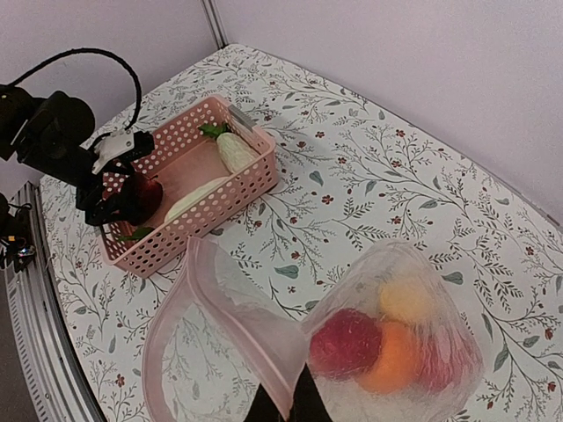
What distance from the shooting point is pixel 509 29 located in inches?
10.23

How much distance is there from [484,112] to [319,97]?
326 millimetres

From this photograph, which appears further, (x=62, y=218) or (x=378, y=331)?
(x=62, y=218)

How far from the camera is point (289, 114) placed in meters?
0.57

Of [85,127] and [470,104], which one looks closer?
[85,127]

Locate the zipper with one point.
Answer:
[237,316]

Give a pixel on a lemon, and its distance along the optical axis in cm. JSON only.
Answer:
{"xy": [406, 299], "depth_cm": 33.6}

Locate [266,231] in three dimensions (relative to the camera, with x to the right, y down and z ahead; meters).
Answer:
(-0.023, 0.033, 0.436)

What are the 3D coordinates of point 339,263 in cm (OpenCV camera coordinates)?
(7.6, 7.2, 39.0)

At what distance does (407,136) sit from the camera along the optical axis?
1.610ft

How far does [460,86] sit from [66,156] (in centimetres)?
56.3

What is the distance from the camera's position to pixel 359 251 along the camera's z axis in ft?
1.29

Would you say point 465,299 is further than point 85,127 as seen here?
Yes

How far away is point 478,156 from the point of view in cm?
44.3

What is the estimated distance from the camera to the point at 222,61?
0.75 metres

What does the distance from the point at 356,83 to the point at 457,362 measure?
0.53m

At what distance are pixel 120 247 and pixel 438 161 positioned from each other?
0.53 m

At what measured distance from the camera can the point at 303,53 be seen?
2.069 feet

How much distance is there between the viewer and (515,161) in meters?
0.38
